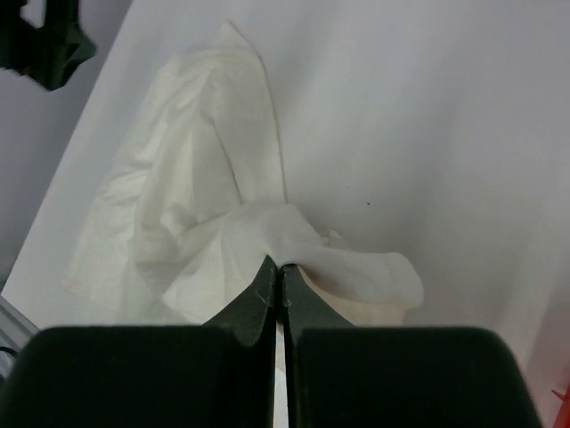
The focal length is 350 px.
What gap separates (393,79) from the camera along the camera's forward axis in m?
0.390

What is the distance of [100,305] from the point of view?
19.38 inches

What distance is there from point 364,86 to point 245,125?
0.157 m

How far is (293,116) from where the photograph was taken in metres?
0.432

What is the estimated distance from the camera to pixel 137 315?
18.17 inches

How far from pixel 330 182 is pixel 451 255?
145 mm

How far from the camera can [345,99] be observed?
1.340ft

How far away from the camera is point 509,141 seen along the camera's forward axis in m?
0.329

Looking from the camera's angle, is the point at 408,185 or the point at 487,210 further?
the point at 408,185

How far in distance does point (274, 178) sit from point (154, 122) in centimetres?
23.3

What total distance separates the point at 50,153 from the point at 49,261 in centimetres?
21.9

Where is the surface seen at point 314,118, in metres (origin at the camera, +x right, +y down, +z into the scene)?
(0.038, -0.116, 0.419)

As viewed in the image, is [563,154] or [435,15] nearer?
[563,154]

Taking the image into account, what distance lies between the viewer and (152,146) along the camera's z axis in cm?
51.4

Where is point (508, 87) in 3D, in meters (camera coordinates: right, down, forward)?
(0.223, -0.125, 0.340)

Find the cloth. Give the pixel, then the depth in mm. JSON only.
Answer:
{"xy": [178, 178], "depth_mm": 482}

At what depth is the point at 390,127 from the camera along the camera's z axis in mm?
379

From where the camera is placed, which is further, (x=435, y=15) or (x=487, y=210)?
(x=435, y=15)
